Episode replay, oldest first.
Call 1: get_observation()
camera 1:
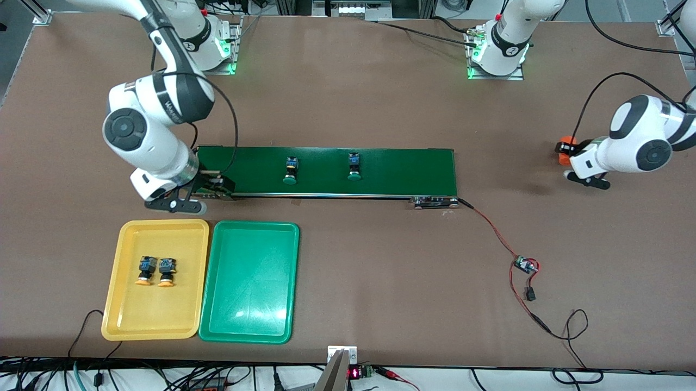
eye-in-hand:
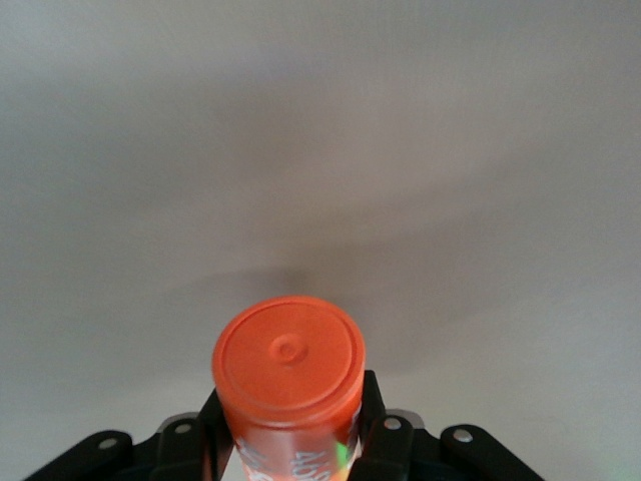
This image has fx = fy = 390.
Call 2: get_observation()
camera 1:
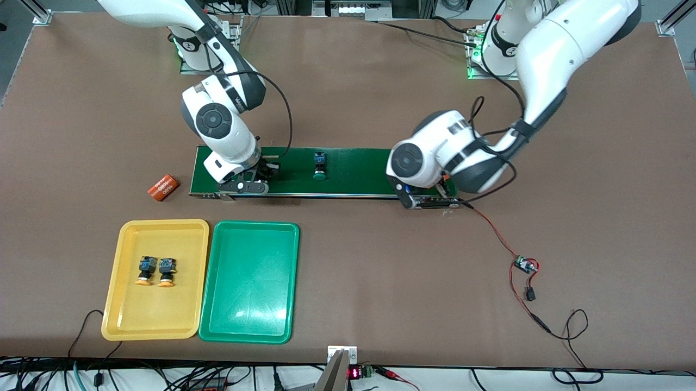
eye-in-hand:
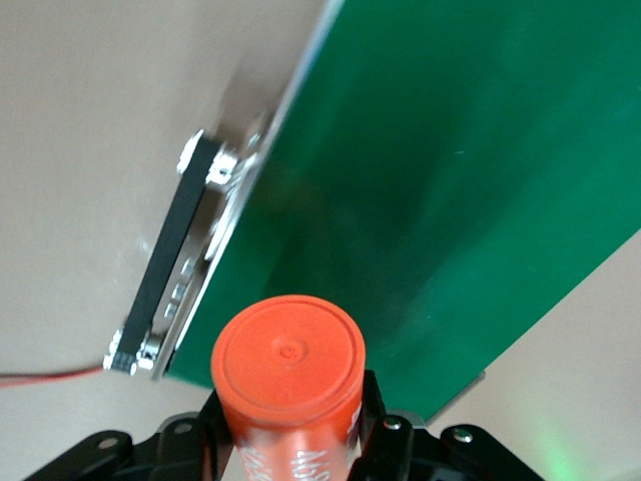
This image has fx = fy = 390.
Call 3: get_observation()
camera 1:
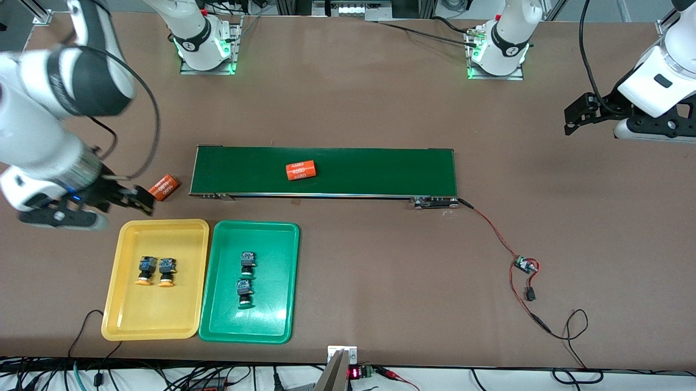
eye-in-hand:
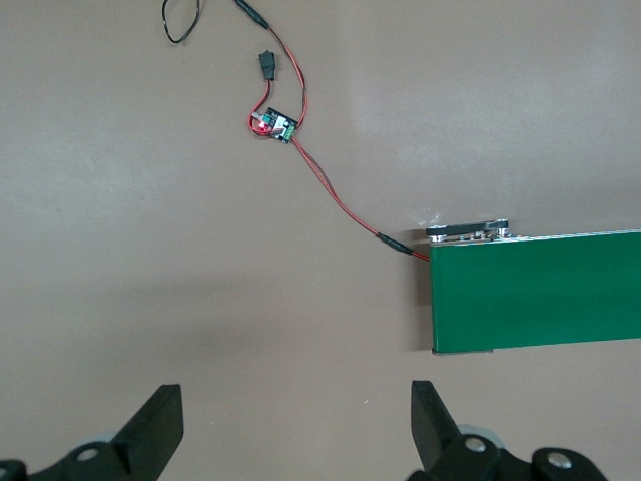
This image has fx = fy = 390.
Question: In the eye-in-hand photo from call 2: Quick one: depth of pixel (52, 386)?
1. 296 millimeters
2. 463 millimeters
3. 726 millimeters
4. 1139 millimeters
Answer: 1.

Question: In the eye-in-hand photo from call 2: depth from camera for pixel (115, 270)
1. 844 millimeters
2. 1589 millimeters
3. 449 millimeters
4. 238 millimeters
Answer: 4.

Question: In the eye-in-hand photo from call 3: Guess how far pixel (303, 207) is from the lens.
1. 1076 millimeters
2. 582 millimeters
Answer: 2.

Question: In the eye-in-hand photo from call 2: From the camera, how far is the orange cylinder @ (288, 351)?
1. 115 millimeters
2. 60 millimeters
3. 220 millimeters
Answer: 1.

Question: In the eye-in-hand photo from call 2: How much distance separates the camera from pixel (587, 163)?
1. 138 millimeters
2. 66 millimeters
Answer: 1.

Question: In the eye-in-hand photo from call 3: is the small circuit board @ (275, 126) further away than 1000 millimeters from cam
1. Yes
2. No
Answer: 2.

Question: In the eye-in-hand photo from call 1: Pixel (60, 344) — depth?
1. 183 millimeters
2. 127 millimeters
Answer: 1.

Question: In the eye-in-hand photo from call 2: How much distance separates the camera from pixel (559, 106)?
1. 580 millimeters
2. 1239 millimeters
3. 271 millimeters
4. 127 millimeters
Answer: 4.

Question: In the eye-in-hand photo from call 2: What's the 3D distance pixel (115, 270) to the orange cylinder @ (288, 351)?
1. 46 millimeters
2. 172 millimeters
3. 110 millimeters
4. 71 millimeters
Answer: 2.

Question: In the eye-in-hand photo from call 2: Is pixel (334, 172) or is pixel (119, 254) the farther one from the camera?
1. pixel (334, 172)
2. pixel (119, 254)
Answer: 2.

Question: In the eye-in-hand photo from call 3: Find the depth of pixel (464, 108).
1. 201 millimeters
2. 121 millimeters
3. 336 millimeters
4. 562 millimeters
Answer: 4.

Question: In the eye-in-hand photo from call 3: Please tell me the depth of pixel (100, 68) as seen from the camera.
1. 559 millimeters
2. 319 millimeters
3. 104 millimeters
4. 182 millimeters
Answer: 1.

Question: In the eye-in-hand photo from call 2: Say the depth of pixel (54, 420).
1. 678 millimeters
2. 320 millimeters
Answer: 2.

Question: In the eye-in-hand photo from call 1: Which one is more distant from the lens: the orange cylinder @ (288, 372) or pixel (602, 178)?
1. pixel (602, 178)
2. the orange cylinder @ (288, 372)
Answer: 1.

